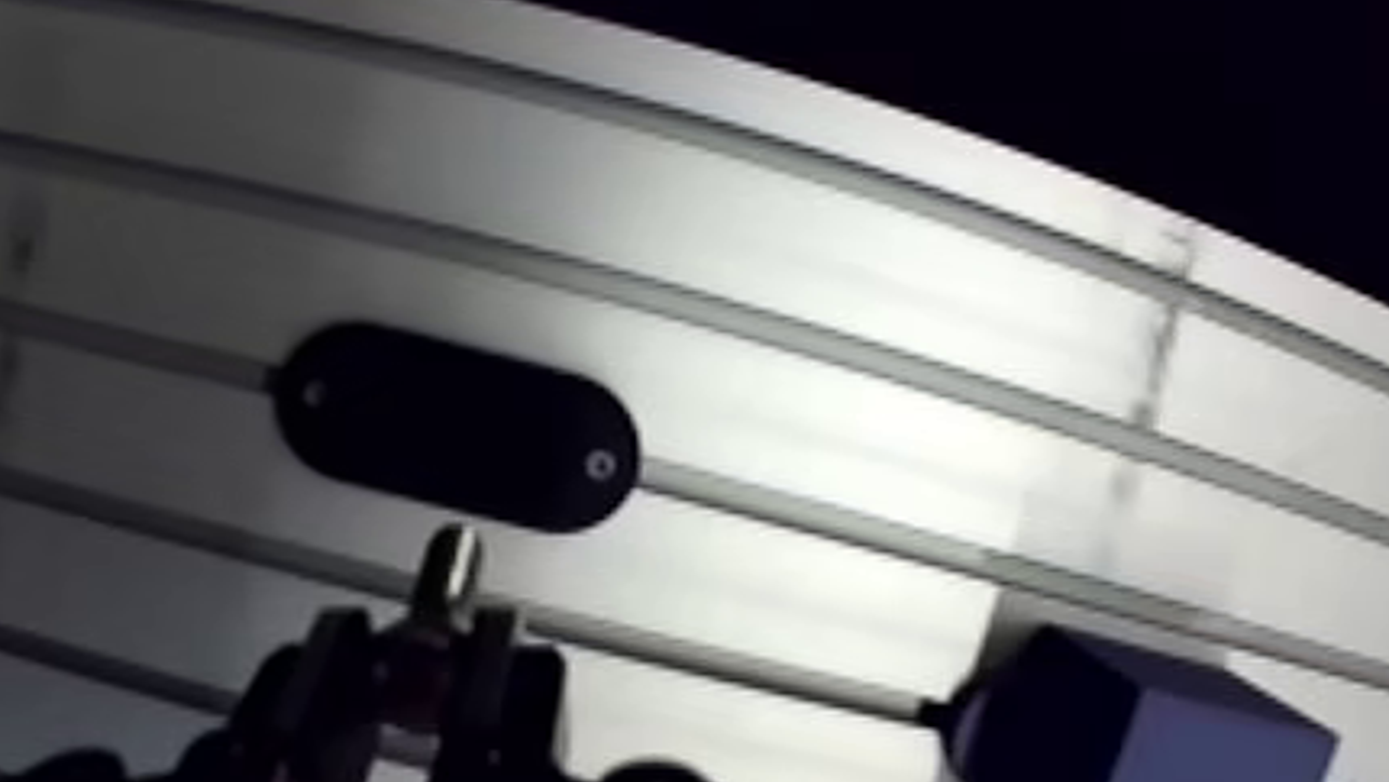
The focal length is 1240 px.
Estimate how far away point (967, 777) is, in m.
0.37
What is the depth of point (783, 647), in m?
0.37
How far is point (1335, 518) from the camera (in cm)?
38.4
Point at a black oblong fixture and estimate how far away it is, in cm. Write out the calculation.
Pixel: (434, 421)
Edges: (273, 381), (636, 472)
Size in pixels = √((636 − 273)² + (472 − 381)²) = 374 px
True size ≈ 10.5 cm
Depth = focal length × true size / size in pixels = 1240 × 10.5 / 374 = 34.8 cm
